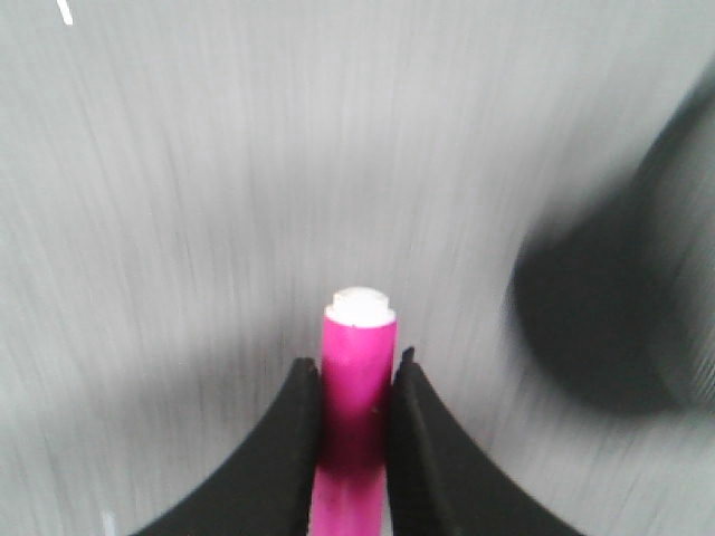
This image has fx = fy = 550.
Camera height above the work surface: 8.0 inches
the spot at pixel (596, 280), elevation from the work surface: 1.9 inches
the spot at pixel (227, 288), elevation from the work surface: 0.0 inches
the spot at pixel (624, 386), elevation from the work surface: 1.3 inches
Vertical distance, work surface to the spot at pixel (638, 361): 2.0 inches
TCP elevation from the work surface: 3.3 inches
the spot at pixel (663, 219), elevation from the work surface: 3.7 inches
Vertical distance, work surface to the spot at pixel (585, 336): 1.4 inches
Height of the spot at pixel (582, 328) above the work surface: 1.4 inches
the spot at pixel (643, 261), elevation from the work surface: 3.1 inches
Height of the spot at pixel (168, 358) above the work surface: 0.0 inches
